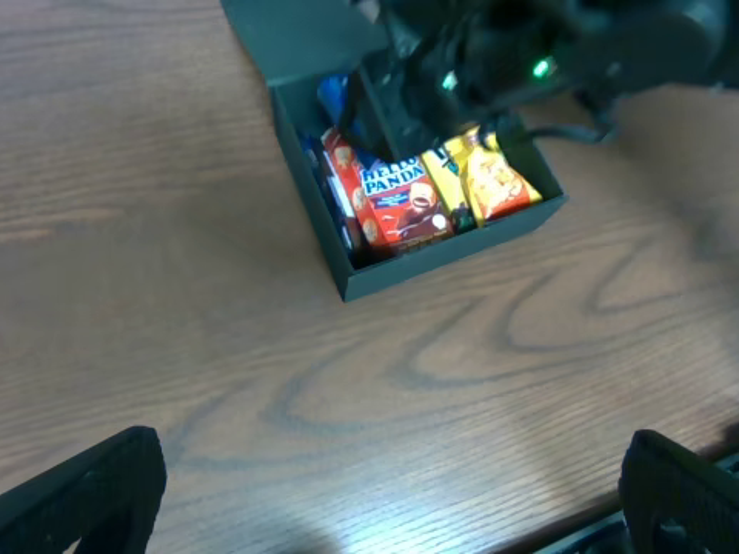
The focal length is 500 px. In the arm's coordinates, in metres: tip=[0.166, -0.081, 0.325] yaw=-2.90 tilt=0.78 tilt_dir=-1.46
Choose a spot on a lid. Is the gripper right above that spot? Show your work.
Lid: pixel (308, 37)
Where the gripper would land: (334, 443)
Error right in the image ≈ -0.040 m
Error up in the image ≈ 0.349 m
Image right, in the arm's axes = (cos(yaw), sin(yaw)) = (cos(-2.90), sin(-2.90)) = (-0.971, -0.239)
Image up, in the arm's axes = (-sin(yaw), cos(yaw)) = (0.239, -0.971)
Move = error right · image right + error up · image up = -0.040 · (-0.971, -0.239) + 0.349 · (0.239, -0.971) = (0.122, -0.329) m
New position = tip + move = (0.166, -0.081) + (0.122, -0.329) = (0.288, -0.410) m
Length of the move = √(0.122² + (-0.329)²) = 0.351 m
Lined up (within 0.02 m)? 0.351 ≥ 0.02, so no
